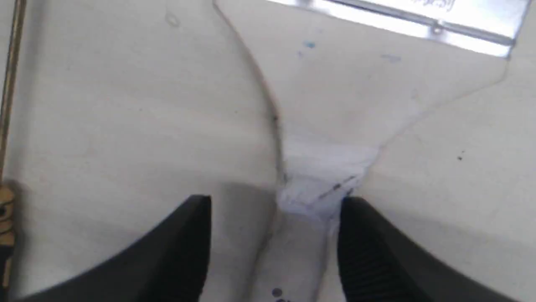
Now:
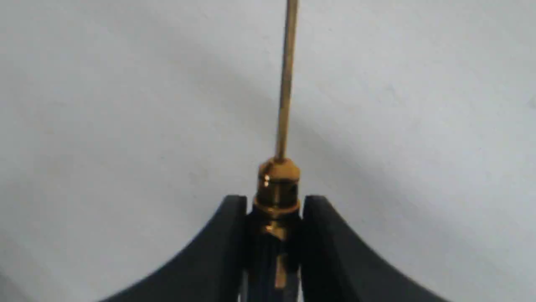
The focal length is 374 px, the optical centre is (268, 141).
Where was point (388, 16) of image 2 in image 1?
out of view
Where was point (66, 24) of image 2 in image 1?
out of view
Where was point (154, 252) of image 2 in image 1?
out of view
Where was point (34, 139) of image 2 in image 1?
out of view
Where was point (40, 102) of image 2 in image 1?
out of view
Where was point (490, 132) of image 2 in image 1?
[142, 83]
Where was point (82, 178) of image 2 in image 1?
out of view
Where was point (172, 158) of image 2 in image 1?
out of view
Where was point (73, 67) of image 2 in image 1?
out of view
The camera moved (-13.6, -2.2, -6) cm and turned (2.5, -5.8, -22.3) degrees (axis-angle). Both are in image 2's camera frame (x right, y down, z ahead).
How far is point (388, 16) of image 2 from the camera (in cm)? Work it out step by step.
Same point in image 1: out of view, so can't triangulate
Depth by eye ~ 19.7 cm
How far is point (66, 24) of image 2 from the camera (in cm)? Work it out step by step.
Same point in image 1: out of view, so can't triangulate
Depth by eye ~ 23.7 cm
